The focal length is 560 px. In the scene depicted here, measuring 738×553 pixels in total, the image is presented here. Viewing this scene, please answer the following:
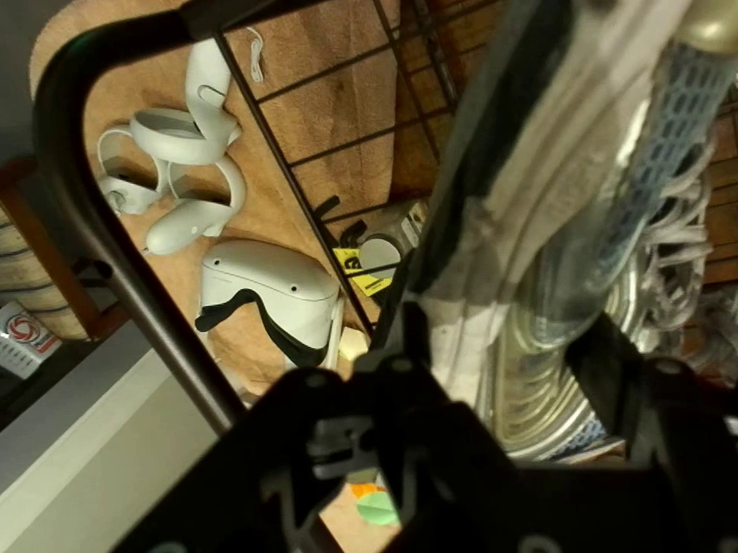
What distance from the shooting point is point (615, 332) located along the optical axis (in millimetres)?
141

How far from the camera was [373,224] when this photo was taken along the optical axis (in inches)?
23.46

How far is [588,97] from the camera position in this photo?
0.112m

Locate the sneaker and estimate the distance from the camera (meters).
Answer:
(536, 200), 0.128 meters

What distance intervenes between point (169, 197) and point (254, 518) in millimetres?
668

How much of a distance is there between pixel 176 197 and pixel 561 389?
0.601m

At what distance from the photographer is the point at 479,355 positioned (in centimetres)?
15.4

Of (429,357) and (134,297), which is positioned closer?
(429,357)

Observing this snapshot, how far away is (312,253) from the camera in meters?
0.671

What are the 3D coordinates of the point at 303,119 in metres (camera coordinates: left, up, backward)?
(0.067, 0.163, -0.588)

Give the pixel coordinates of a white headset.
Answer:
(272, 285)

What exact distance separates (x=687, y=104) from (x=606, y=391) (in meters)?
0.069

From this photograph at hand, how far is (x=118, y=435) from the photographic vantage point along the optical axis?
1.714m

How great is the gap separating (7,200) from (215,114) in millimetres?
1164

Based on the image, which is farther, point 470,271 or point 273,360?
point 273,360

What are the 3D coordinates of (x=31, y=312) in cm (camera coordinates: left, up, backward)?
(95.9, -10.2, -165.8)

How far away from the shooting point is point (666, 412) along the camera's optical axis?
0.099m

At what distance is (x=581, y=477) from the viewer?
0.302ft

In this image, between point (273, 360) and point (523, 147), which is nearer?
point (523, 147)
